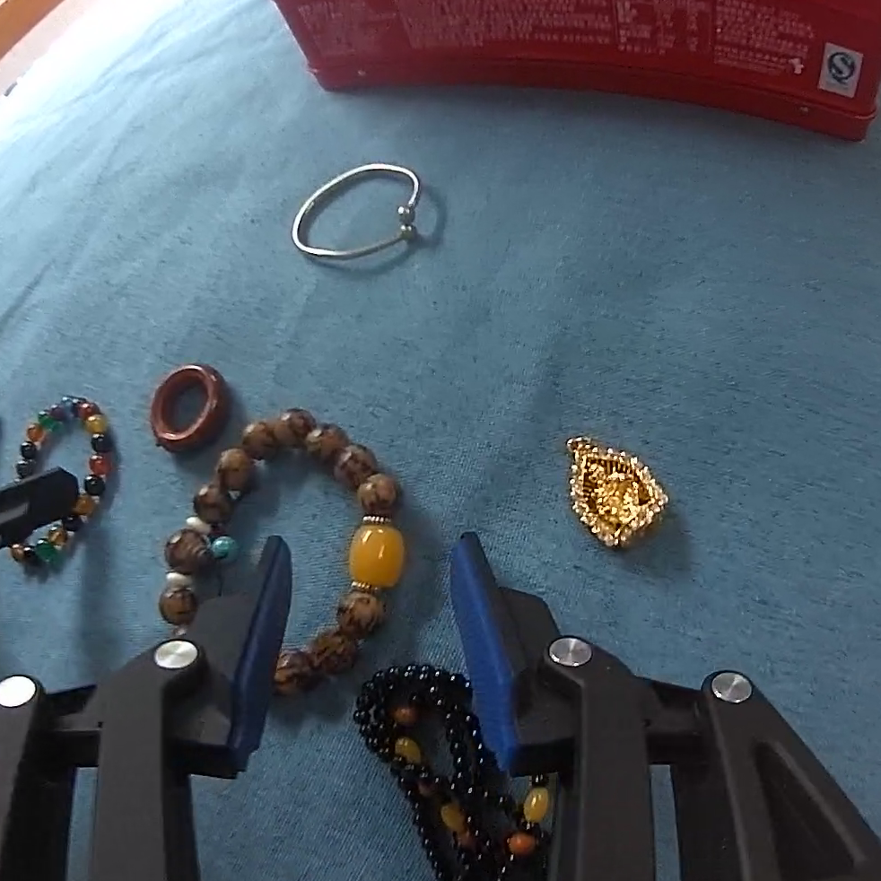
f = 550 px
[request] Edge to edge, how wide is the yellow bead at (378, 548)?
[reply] 13 millimeters
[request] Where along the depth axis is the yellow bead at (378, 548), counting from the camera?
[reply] 126 millimeters
